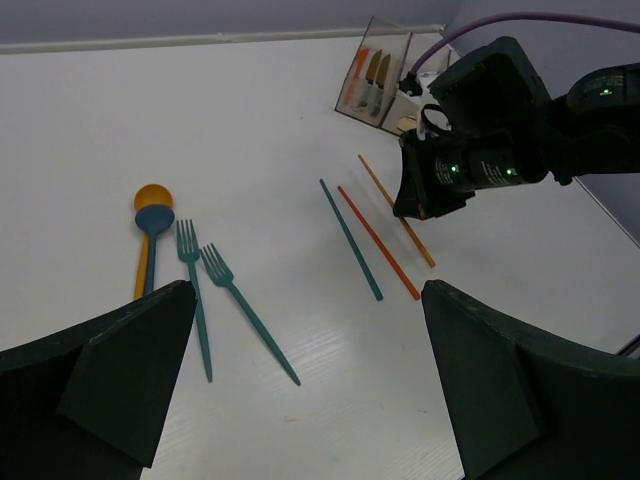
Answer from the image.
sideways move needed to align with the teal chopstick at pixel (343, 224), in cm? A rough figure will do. 3 centimetres right
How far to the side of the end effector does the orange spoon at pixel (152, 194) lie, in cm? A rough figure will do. 19 centimetres left
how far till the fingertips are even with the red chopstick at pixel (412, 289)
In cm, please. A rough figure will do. 18 centimetres
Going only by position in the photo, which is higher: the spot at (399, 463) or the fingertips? the fingertips
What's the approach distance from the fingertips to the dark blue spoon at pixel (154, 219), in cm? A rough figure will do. 21 centimetres
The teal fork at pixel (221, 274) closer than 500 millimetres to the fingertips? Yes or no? yes
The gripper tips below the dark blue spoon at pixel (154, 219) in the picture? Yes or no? yes
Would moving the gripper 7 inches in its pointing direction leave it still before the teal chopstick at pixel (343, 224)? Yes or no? yes
